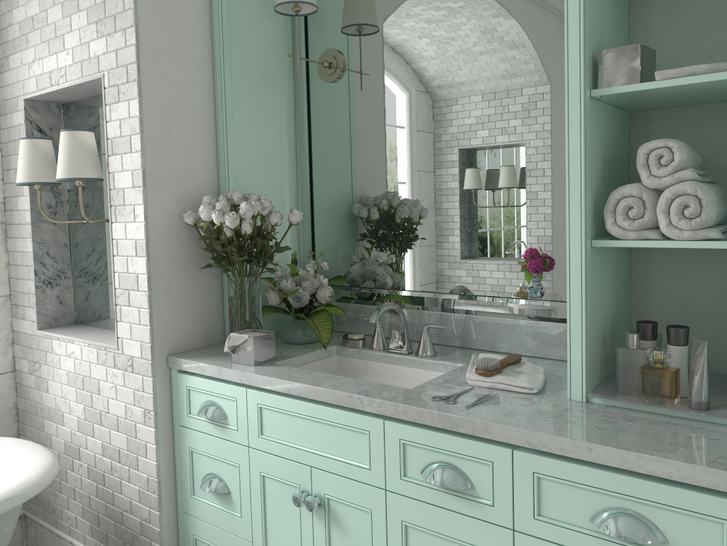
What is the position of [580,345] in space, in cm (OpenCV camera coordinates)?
(61, 28, 176)

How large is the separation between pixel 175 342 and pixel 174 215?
0.51 metres

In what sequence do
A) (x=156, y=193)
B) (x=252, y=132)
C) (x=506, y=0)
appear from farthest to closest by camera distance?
1. (x=252, y=132)
2. (x=156, y=193)
3. (x=506, y=0)

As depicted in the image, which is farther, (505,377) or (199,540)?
(199,540)

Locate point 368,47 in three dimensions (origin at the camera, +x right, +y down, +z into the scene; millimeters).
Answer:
(23, -844, 2677)

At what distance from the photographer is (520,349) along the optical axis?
2325 mm

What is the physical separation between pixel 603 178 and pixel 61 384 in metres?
2.49

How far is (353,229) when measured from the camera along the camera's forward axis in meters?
2.79

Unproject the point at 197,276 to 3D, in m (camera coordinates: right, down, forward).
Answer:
(-0.68, 0.12, 2.60)

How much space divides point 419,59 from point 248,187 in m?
0.90

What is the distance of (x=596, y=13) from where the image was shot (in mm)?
1780

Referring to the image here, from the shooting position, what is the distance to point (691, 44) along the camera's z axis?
1929 millimetres

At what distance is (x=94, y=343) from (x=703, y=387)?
2.29 meters

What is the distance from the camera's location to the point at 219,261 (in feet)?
7.88

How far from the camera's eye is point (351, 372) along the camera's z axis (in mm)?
2547

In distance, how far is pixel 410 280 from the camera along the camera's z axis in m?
2.62

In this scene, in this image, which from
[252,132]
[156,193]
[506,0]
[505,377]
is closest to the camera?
[505,377]

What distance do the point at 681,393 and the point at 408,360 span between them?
0.95 metres

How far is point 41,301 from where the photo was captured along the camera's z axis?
3.01 m

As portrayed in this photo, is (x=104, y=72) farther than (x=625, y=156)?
Yes

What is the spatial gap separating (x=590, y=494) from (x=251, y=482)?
1217 mm

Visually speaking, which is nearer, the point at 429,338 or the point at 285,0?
the point at 429,338

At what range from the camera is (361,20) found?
106 inches
